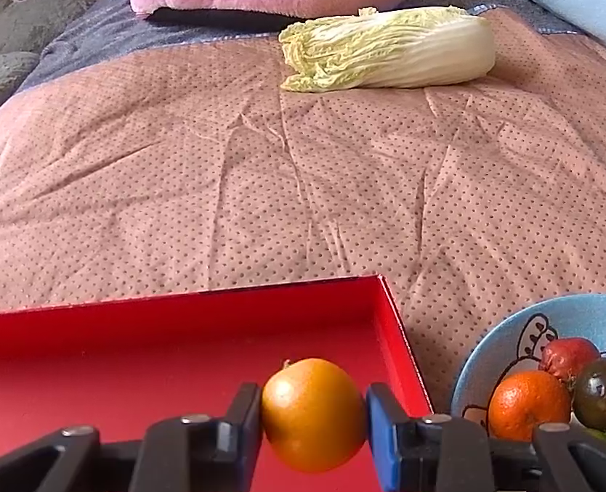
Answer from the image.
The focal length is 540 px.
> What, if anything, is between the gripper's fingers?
The gripper is holding a round, yellow-orange fruit.
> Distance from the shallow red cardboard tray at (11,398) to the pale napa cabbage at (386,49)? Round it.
42 cm.
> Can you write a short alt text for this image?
A gripper holds an orange fruit over a red tray, with a bowl of produce to the right and a napa cabbage lying on the dotted fabric behind.
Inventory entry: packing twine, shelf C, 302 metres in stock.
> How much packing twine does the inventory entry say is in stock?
The entry lists 302 metres of packing twine.
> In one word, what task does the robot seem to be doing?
Sorting
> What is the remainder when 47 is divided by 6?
The remainder is 5.
